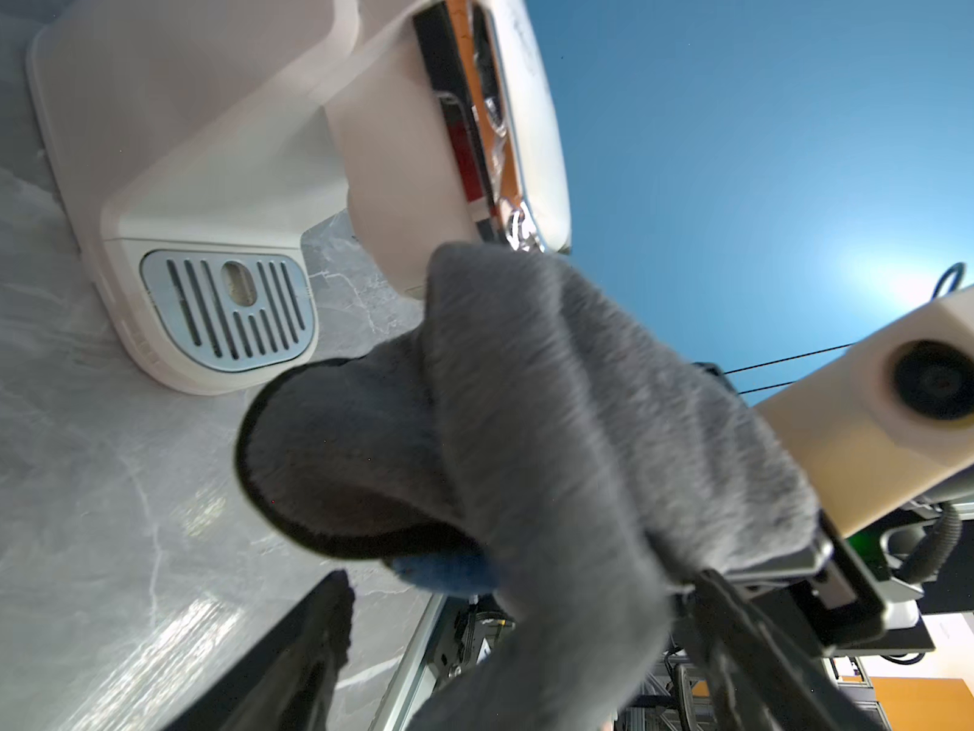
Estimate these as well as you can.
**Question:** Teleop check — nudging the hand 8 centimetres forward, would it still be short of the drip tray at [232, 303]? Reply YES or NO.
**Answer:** YES.

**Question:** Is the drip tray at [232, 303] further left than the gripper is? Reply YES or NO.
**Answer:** YES.

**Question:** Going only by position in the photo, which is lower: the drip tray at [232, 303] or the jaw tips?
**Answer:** The jaw tips.

